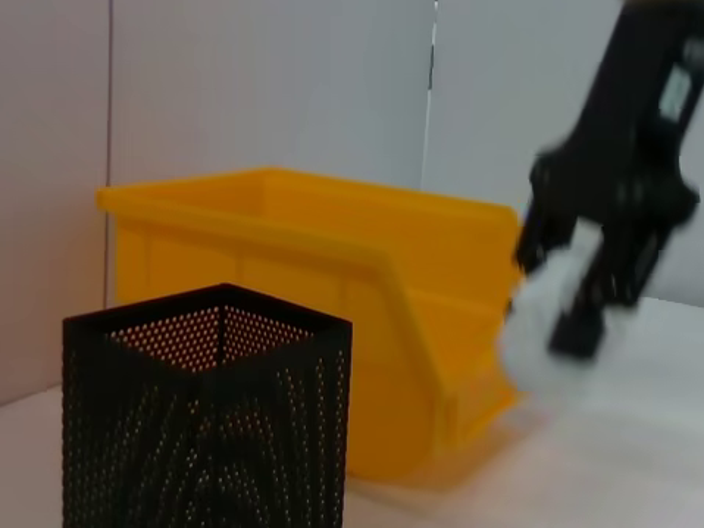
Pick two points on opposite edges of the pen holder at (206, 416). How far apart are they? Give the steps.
Actual size ≈ 9.6 cm
Edges: (62, 408), (347, 408)
Size in the image = 347 − 62 = 285 px
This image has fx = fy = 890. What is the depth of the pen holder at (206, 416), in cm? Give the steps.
Distance = focal length × actual size / size in the image = 890 × 9.6 / 285 = 30.0 cm
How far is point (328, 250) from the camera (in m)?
0.41
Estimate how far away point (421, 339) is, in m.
0.40
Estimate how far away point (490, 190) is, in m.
0.86
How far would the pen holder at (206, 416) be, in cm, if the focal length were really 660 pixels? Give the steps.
Distance = focal length × actual size / size in the image = 660 × 9.6 / 285 = 22.2 cm
